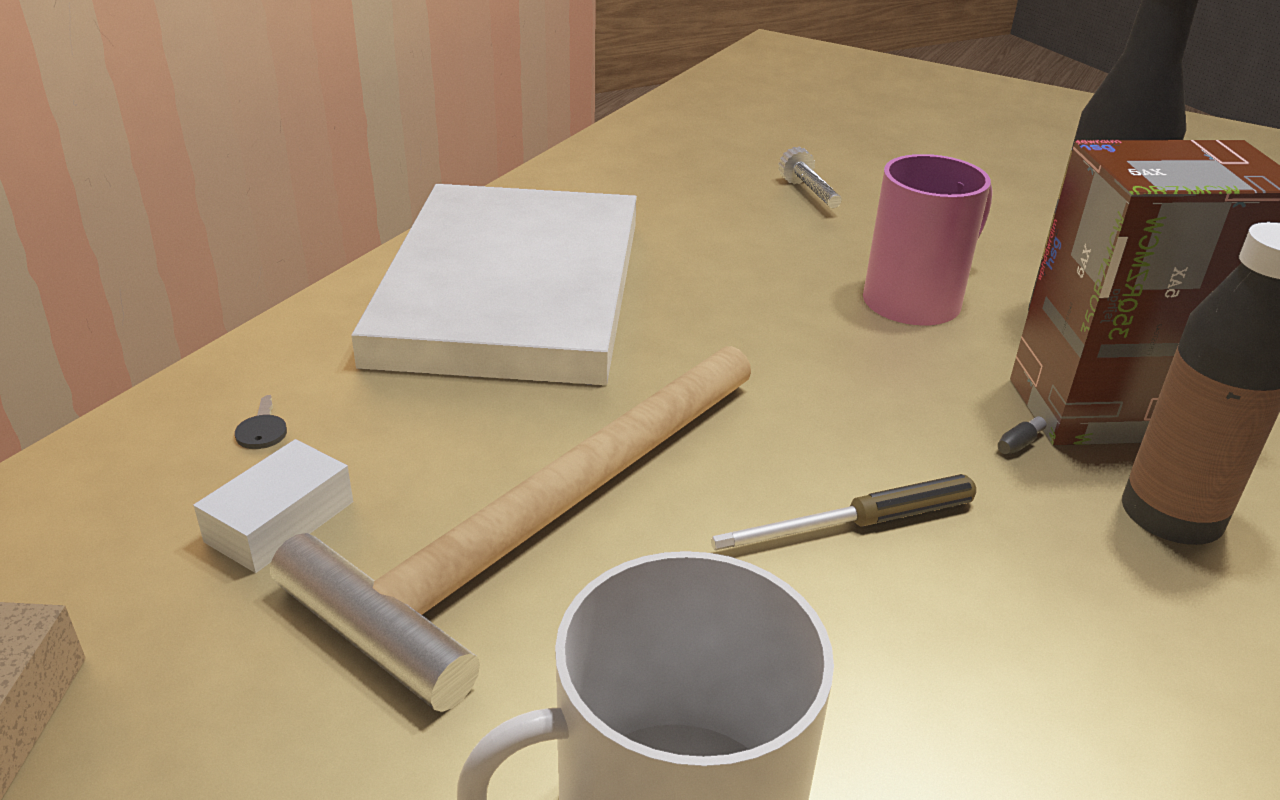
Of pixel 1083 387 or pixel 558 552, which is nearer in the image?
pixel 558 552

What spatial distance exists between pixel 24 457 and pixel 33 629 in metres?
0.18

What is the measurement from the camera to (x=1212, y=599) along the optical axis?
0.52 m

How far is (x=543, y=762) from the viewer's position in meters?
0.43

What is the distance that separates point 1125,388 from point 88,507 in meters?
0.55

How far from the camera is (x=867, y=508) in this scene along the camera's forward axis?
0.54 m

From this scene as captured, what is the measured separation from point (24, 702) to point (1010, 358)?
564 millimetres

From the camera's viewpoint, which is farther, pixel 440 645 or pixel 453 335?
pixel 453 335

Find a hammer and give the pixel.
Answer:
(482, 542)

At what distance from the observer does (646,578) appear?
39.2 cm

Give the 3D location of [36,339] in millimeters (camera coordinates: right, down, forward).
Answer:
(-462, -46, 829)

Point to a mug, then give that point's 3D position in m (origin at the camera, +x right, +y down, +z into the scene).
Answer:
(925, 237), at (0.180, -0.102, 0.683)

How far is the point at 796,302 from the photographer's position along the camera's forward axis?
0.74m

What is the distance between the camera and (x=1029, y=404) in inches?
25.26

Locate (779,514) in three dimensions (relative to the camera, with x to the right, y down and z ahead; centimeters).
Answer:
(7.2, 5.9, 55.9)

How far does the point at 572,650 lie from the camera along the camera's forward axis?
14.72 inches

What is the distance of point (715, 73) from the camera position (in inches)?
44.18

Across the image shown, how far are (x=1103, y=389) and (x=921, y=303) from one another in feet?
0.48

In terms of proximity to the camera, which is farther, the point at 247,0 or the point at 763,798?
the point at 247,0
